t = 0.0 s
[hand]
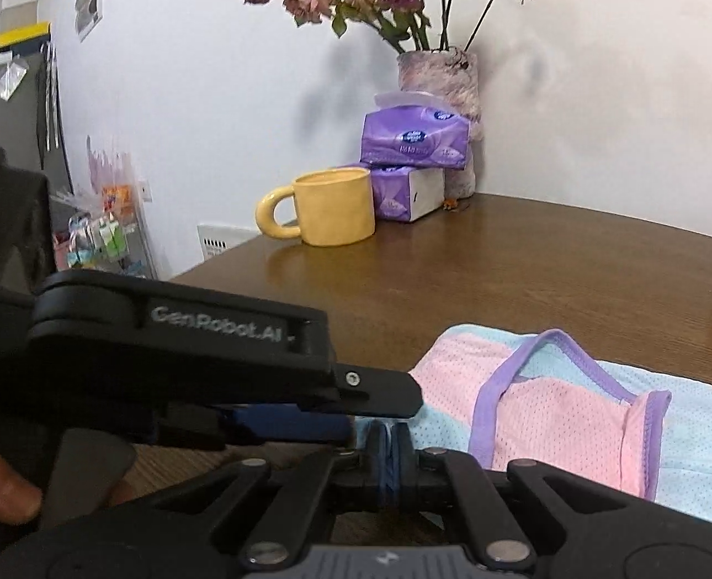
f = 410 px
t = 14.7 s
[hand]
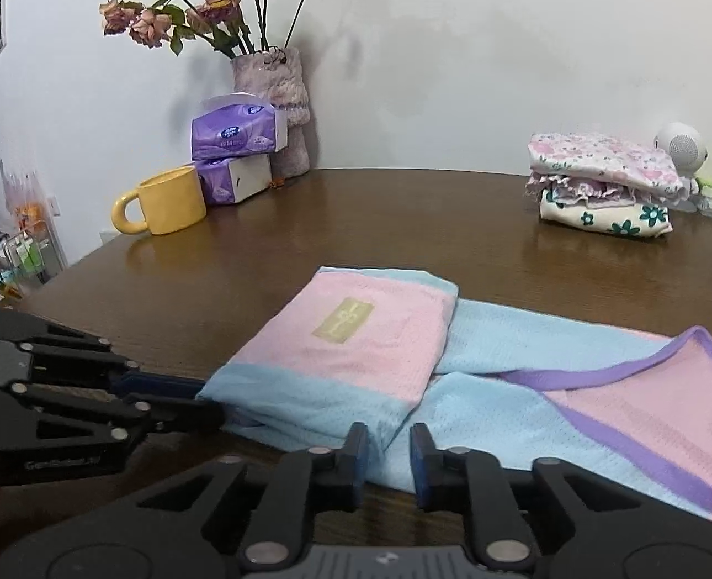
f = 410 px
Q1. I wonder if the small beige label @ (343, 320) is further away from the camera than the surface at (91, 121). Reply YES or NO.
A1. NO.

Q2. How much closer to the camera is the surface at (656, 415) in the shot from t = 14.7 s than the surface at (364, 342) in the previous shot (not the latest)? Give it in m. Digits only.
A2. 0.120

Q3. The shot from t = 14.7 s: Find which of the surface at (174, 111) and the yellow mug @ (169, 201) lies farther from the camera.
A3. surface at (174, 111)

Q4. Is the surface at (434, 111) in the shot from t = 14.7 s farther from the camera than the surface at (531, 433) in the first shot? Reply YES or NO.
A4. YES.

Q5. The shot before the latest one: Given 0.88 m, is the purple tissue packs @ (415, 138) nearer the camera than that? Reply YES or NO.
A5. YES.

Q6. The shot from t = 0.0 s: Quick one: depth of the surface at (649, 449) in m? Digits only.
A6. 0.140

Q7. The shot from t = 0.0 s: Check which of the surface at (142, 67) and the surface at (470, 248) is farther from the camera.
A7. surface at (142, 67)

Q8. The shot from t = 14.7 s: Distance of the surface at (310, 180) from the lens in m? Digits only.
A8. 0.692

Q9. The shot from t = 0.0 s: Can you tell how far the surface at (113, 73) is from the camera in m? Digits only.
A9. 1.365

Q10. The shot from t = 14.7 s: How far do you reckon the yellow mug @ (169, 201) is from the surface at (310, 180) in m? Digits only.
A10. 0.251

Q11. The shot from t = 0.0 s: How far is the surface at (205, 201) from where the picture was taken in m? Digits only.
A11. 1.251

